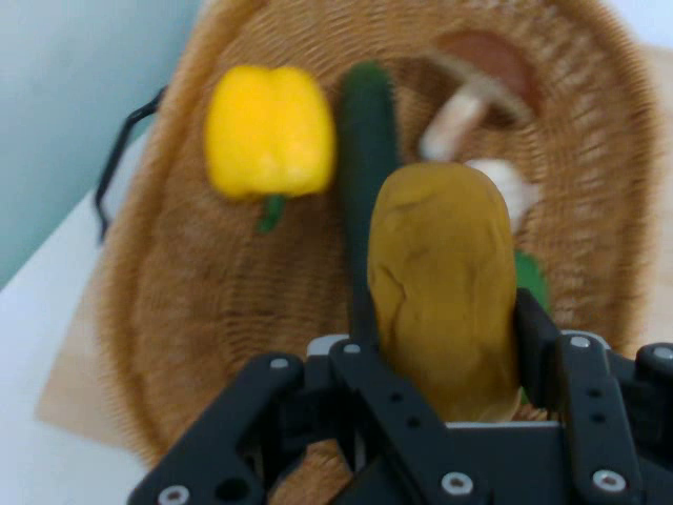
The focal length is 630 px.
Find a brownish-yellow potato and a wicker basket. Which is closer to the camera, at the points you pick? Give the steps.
Brownish-yellow potato: pixel (441, 284), depth ≈ 17.0 cm
Wicker basket: pixel (178, 304), depth ≈ 37.2 cm
Depths: 17.0 < 37.2
Answer: brownish-yellow potato
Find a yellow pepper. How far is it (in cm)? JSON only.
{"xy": [269, 133], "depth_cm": 34.4}
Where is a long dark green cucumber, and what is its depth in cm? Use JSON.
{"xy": [365, 126], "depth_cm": 37.3}
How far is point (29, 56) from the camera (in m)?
0.42
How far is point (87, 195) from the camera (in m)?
0.44
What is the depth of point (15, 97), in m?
0.43
